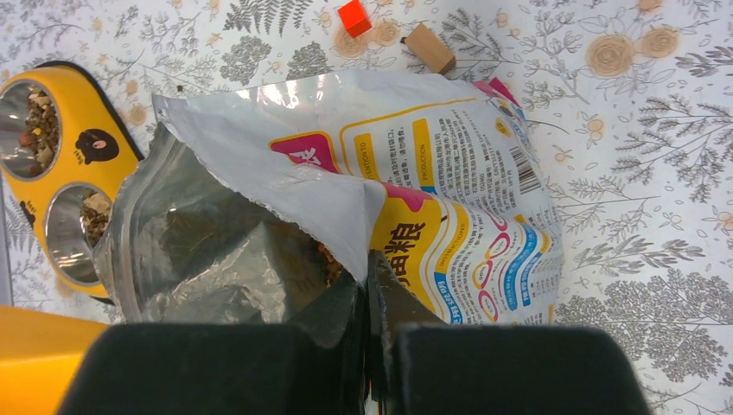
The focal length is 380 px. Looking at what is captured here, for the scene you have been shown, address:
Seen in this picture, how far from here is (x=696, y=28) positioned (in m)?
0.332

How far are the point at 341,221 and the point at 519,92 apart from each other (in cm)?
32.2

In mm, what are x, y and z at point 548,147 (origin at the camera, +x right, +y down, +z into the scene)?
(178, -64, 372)

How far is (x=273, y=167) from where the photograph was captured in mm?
150

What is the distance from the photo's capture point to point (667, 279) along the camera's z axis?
13.78 inches

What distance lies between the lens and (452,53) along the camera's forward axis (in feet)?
1.285

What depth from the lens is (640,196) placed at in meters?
0.352

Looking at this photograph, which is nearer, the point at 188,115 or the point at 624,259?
the point at 188,115

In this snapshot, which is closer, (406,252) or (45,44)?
(406,252)

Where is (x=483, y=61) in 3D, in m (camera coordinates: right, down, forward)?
(0.117, -0.155, 0.384)

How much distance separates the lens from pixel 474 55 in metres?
0.386

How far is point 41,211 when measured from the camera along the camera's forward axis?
0.511 meters

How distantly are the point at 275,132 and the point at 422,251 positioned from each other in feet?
0.287

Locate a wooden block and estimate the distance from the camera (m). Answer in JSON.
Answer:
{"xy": [429, 47], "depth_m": 0.374}

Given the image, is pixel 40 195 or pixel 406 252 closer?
pixel 406 252

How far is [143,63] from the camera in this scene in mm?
503

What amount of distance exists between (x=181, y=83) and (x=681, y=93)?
55.8 cm

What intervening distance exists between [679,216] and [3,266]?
0.933 metres

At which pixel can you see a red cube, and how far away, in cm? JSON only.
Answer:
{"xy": [353, 17], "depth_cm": 39.3}
